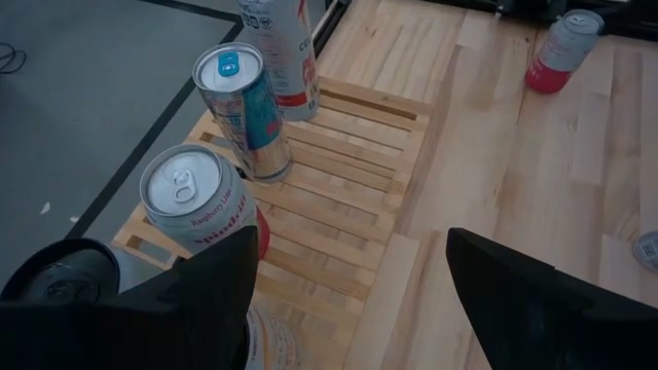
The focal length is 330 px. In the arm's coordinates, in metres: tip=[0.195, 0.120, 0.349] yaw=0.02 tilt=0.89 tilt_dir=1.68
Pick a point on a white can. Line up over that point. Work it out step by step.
White can: at (283, 46)
Going straight down, the gripper lands at: (369, 349)
Error right in the picture: about -0.059 m
Error up in the picture: about 0.204 m
Picture right, in the arm's axes = (cos(yaw), sin(yaw)) = (cos(0.02), sin(0.02)) = (1.000, 0.020)
Picture up, in the arm's axes = (-sin(yaw), cos(yaw)) = (-0.020, 1.000)
Move = error right * picture right + error up * picture up = -0.059 * (1.000, 0.020) + 0.204 * (-0.020, 1.000) = (-0.063, 0.203) m
Goal = tip + move = (0.195, 0.120) + (-0.063, 0.203) = (0.132, 0.323) m
Distance to move = sqrt((-0.063)^2 + 0.203^2) = 0.213 m
Lined up already (within 0.02 m)? 0.213 >= 0.02, so no
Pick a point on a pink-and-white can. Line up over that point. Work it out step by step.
Pink-and-white can: at (200, 207)
Going straight down, the gripper lands at: (369, 349)
Error right in the picture: about -0.097 m
Error up in the picture: about 0.053 m
Picture right, in the arm's axes = (cos(yaw), sin(yaw)) = (cos(0.02), sin(0.02)) = (1.000, 0.020)
Picture up, in the arm's axes = (-sin(yaw), cos(yaw)) = (-0.020, 1.000)
Move = error right * picture right + error up * picture up = -0.097 * (1.000, 0.020) + 0.053 * (-0.020, 1.000) = (-0.098, 0.051) m
Goal = tip + move = (0.195, 0.120) + (-0.098, 0.051) = (0.097, 0.171) m
Distance to move = sqrt((-0.098)^2 + 0.051^2) = 0.110 m
Lined up already (within 0.02 m)? 0.110 >= 0.02, so no
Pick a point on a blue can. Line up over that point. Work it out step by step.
Blue can: at (248, 107)
Going straight down, the gripper lands at: (369, 349)
Error right in the picture: about -0.078 m
Error up in the picture: about 0.134 m
Picture right, in the arm's axes = (cos(yaw), sin(yaw)) = (cos(0.02), sin(0.02)) = (1.000, 0.020)
Picture up, in the arm's axes = (-sin(yaw), cos(yaw)) = (-0.020, 1.000)
Move = error right * picture right + error up * picture up = -0.078 * (1.000, 0.020) + 0.134 * (-0.020, 1.000) = (-0.081, 0.132) m
Goal = tip + move = (0.195, 0.120) + (-0.081, 0.132) = (0.114, 0.252) m
Distance to move = sqrt((-0.081)^2 + 0.132^2) = 0.155 m
Lined up already (within 0.02 m)? 0.155 >= 0.02, so no
